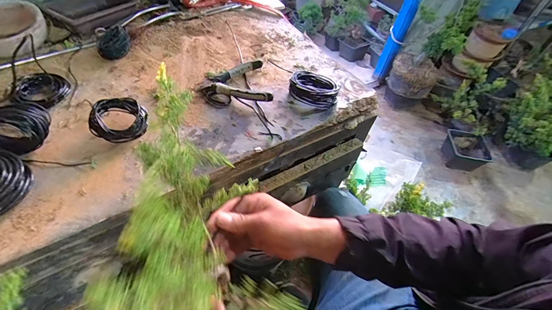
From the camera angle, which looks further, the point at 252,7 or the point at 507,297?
the point at 252,7

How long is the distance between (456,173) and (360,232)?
1214 millimetres

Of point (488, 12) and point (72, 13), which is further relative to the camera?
point (488, 12)

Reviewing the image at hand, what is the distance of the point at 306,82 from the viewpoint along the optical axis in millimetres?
565

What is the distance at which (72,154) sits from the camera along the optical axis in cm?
42.9

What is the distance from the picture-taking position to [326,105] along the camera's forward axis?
1.765ft

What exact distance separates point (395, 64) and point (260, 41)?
111.7cm

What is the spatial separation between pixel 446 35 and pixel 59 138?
1500mm

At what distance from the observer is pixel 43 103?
19.03 inches

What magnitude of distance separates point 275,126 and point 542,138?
1.44m

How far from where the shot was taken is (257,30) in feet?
2.29

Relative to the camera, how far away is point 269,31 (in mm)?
696

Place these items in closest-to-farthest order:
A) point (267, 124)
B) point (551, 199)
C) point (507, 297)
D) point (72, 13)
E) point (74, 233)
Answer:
point (507, 297) < point (74, 233) < point (267, 124) < point (72, 13) < point (551, 199)

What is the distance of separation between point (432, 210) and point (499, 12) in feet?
4.17

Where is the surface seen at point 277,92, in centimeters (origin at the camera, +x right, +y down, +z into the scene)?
(0.4, -12.4, 56.2)

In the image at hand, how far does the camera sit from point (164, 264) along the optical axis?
0.624 ft

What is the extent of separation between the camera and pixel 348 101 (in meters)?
0.56

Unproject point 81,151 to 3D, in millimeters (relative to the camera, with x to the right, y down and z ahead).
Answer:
(-294, -5, 433)

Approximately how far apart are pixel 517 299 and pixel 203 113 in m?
0.48

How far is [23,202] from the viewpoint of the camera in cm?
37.5

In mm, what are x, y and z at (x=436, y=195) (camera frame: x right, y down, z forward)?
(698, 176, 1247)

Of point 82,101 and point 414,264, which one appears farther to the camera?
point 82,101

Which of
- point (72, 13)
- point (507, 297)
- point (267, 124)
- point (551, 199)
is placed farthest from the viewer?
point (551, 199)
